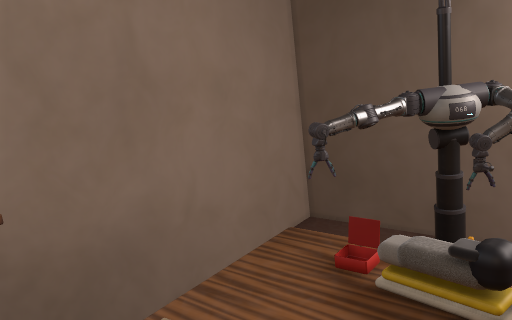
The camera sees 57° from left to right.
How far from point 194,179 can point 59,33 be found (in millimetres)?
1239

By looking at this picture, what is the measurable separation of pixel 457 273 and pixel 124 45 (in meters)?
2.107

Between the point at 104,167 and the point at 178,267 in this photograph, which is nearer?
the point at 104,167

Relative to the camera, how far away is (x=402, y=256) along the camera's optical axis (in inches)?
57.53

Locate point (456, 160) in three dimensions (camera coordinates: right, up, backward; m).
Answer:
(0.855, -0.002, -2.024)

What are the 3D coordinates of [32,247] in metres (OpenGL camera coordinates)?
(-1.096, -0.429, -2.327)

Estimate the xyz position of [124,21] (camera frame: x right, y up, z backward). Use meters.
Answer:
(-0.739, 0.778, -2.665)

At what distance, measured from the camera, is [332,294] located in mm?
1561

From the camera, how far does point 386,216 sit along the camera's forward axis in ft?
12.653

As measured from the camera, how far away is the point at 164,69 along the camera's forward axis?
9.546 feet

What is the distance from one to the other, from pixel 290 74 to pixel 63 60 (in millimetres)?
2023

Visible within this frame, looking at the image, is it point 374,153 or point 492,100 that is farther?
point 374,153

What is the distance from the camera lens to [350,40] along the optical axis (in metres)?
3.667

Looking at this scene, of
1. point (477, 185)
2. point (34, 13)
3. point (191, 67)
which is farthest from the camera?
point (477, 185)

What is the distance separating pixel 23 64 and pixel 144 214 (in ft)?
3.540

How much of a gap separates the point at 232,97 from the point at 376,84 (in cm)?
111.8

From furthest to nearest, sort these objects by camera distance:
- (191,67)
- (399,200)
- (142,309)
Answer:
(399,200) → (191,67) → (142,309)

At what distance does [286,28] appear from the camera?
3.882 m

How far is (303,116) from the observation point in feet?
13.483

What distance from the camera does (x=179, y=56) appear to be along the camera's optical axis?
118.04 inches

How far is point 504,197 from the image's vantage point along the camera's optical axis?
3260 mm

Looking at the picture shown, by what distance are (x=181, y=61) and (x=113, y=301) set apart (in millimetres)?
1505

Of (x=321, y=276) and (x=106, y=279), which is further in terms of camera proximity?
(x=106, y=279)
